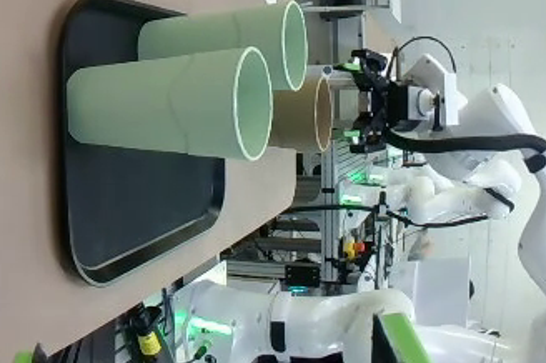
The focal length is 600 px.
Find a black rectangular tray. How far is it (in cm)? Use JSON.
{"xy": [134, 203], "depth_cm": 61.3}
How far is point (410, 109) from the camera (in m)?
0.861
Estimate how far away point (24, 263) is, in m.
0.450
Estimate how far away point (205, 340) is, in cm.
95.6
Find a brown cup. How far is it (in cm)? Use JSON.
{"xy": [300, 112], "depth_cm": 65.5}
